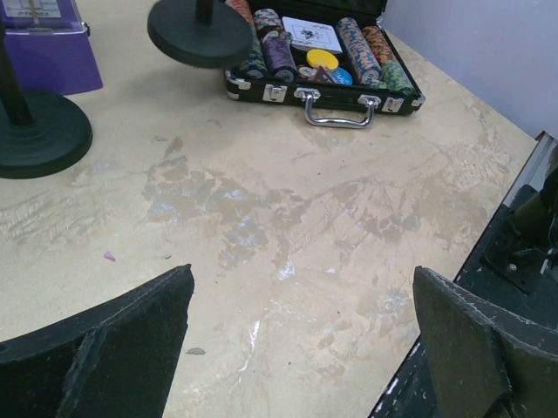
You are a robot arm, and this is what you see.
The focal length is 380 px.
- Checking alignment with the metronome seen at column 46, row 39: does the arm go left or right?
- That's left.
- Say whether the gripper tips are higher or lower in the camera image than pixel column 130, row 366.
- In the camera image, the gripper tips appear higher than pixel column 130, row 366.
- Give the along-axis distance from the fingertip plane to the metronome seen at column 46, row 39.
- The metronome seen at column 46, row 39: 28.7 cm.
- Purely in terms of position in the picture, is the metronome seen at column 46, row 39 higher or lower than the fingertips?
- The metronome seen at column 46, row 39 is higher in the picture.
